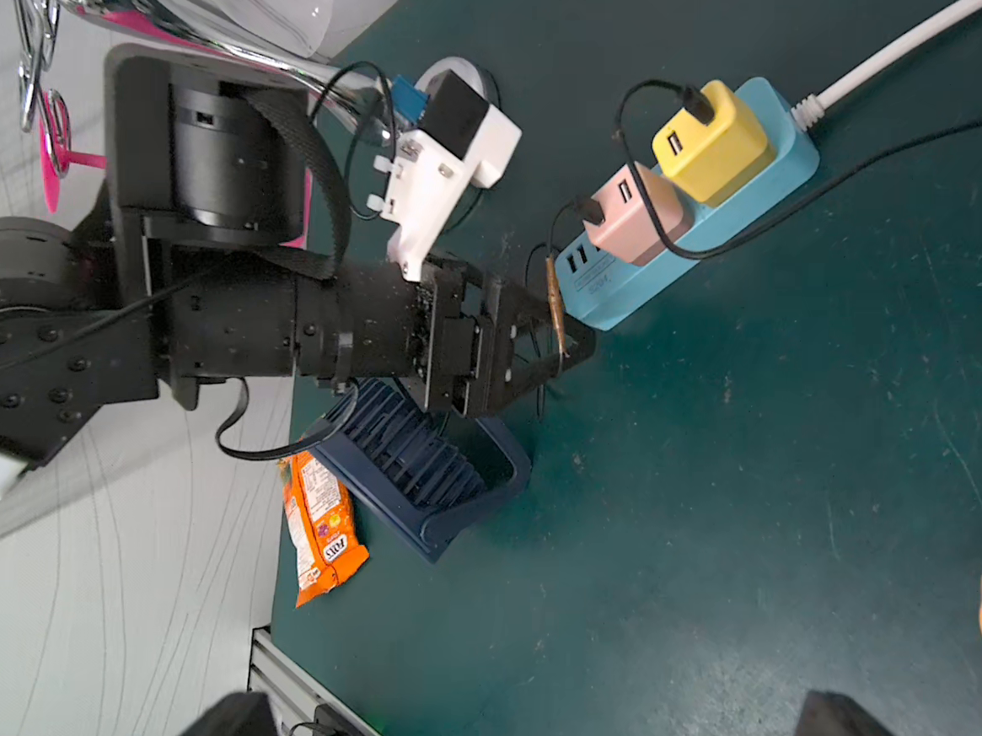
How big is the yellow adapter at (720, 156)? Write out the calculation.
True size: about 4.8 cm
Edge pixels: (677, 112), (746, 182)
Size in pixels = sqrt((746 - 677)^2 + (182 - 112)^2) = 98 px
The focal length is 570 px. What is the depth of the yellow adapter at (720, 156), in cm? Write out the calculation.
Distance = focal length * true size / size in pixels = 570 * 4.8 / 98 = 27.9 cm
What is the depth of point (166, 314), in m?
0.230
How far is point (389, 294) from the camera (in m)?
0.270
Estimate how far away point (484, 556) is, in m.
0.438
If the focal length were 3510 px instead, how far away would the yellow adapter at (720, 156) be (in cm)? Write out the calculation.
Distance = focal length * true size / size in pixels = 3510 * 4.8 / 98 = 171.9 cm
